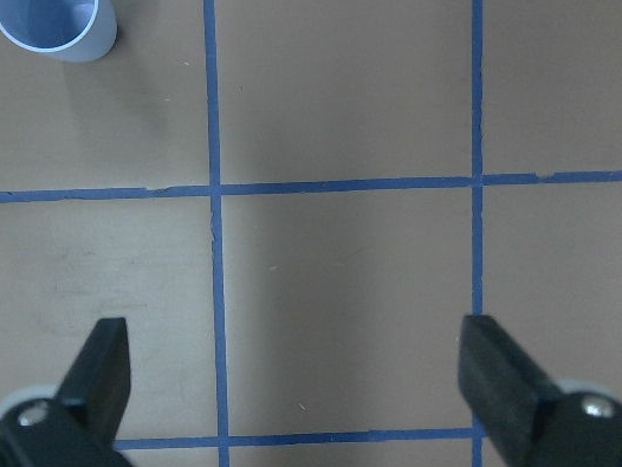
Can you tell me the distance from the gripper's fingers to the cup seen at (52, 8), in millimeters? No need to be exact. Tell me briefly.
420 millimeters in a straight line.

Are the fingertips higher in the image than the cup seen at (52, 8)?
No.

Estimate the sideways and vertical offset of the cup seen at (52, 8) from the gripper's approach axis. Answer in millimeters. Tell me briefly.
The gripper should go 193 millimeters left and 131 millimeters up.

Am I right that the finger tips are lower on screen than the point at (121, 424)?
No.

